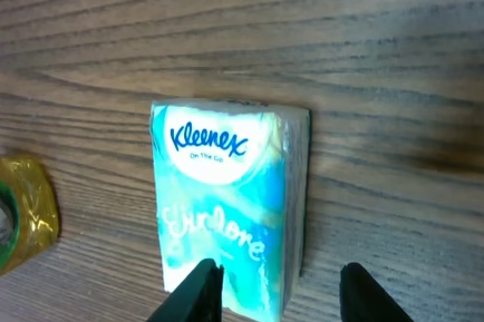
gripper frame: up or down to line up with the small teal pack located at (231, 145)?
Move up.
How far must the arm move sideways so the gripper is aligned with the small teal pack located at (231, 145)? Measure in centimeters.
Around 1.9 cm left.
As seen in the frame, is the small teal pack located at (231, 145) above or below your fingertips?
In the frame, the small teal pack located at (231, 145) is above the fingertips.
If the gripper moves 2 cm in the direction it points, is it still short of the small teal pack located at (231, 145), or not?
Yes.
